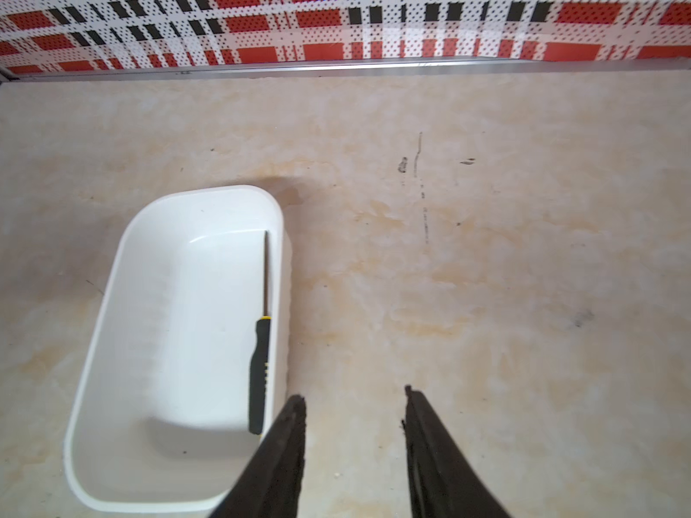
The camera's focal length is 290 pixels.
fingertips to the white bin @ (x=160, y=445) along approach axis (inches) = 4.2
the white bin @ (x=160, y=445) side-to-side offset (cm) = 17.5 to the left
